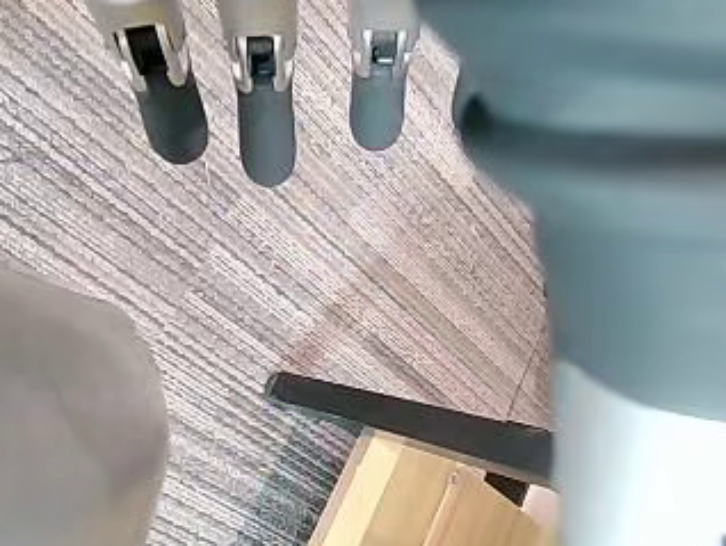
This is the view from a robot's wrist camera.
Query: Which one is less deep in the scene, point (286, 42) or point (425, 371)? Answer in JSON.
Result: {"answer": "point (286, 42)"}
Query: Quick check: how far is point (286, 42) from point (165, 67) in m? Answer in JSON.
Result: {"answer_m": 0.028}
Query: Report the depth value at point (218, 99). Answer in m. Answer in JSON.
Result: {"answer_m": 0.481}
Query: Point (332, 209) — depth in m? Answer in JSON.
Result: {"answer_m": 0.554}
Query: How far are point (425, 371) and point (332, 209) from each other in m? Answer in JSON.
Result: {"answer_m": 0.178}
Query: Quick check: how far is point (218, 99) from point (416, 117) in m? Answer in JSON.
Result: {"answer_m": 0.202}
